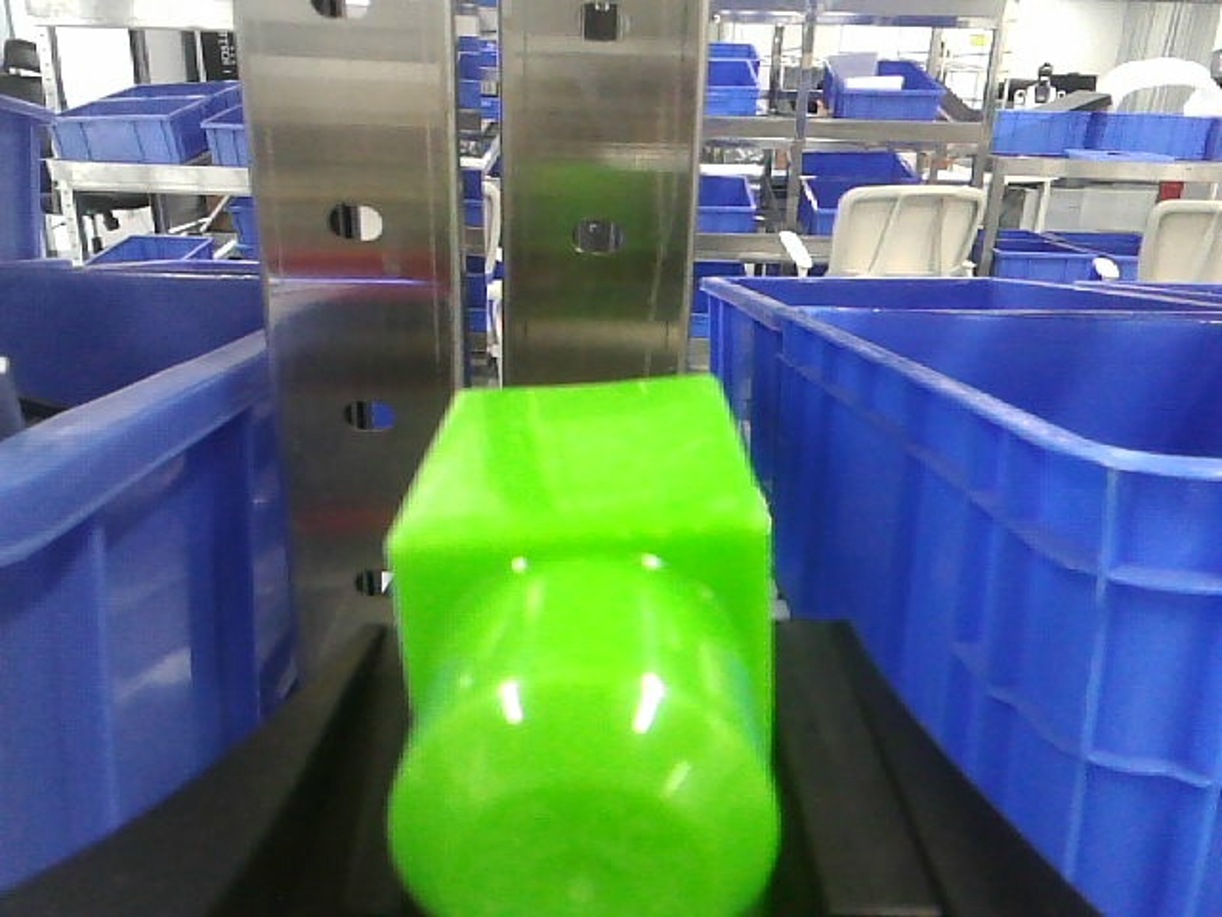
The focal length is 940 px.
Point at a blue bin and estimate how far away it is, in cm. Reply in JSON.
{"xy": [146, 616], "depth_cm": 25.1}
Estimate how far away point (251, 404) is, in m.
0.260
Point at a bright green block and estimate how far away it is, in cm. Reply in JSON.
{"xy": [579, 545], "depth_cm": 8.8}
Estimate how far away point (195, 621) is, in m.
0.280
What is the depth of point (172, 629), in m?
0.268
